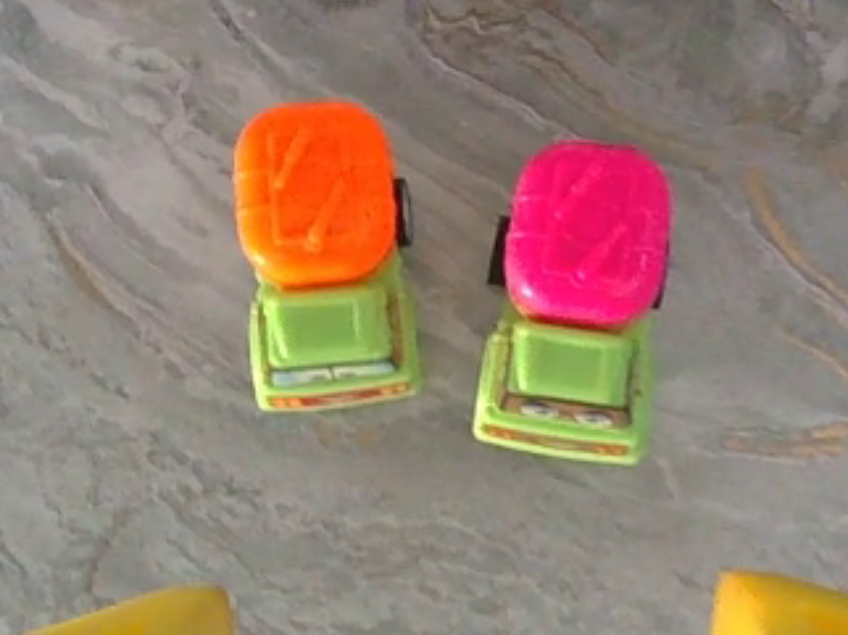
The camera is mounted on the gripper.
After rotating this photo by 360 degrees, is the orange-topped truck located at [322, 256] to the right or left of the pink-topped truck located at [578, 299]?
left
Which way do you tap the orange-topped truck located at [322, 256], right or left in this view, to open the gap between it and the pink-topped truck located at [578, 299]?
left
